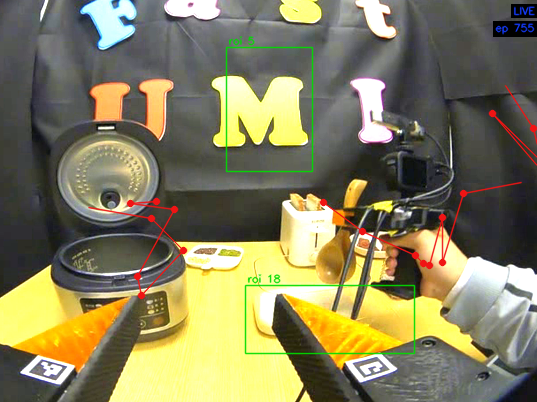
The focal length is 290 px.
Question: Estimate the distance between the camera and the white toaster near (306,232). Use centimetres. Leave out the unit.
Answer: 73.1

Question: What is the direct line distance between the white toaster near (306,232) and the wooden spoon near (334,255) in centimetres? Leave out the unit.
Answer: 28.4

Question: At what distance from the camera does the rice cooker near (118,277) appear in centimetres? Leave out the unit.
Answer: 34.0

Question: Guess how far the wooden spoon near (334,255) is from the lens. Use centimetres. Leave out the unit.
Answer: 44.7

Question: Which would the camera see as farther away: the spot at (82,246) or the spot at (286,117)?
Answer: spot at (286,117)

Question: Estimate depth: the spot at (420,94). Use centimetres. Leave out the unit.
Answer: 107.3

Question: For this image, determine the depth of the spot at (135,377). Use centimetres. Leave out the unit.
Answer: 29.2

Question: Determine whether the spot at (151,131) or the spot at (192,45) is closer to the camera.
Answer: spot at (151,131)

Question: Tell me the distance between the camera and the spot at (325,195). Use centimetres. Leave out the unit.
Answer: 106.8

